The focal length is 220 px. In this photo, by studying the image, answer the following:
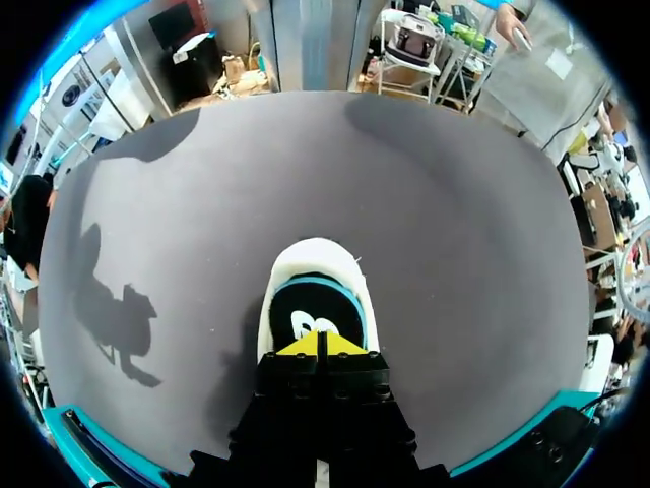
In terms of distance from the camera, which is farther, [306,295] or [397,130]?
[397,130]

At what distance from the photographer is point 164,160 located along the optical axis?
258 millimetres

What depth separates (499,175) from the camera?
280mm

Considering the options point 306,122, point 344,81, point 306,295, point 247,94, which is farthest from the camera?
point 247,94

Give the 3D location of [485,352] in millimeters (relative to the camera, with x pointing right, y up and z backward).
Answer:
(214, -136, -198)

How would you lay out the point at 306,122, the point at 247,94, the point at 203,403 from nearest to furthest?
the point at 203,403
the point at 306,122
the point at 247,94

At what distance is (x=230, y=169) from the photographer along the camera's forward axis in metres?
0.253

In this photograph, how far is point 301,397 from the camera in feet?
0.204

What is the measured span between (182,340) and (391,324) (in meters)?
0.235

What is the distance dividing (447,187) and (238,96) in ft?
6.053

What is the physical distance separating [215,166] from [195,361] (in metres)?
0.249

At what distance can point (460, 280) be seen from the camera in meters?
0.224

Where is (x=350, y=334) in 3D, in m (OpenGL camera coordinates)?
(0.015, -0.048, -0.112)

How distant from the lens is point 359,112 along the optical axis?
11.52 inches

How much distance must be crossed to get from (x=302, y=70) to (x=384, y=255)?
0.594 metres

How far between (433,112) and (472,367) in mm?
429

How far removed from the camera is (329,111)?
0.951 feet

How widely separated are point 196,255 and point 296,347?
0.192 metres

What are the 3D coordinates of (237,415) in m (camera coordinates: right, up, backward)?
(-0.095, -0.184, -0.171)

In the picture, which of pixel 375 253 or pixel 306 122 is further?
pixel 306 122

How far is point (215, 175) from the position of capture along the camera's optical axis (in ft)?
0.819

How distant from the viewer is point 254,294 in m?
0.211
